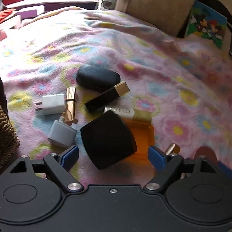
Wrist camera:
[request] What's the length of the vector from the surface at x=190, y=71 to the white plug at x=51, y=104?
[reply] 501 mm
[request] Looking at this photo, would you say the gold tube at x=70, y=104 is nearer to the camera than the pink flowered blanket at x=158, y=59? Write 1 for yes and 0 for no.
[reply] 1
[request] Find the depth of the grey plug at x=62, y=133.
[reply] 170 mm
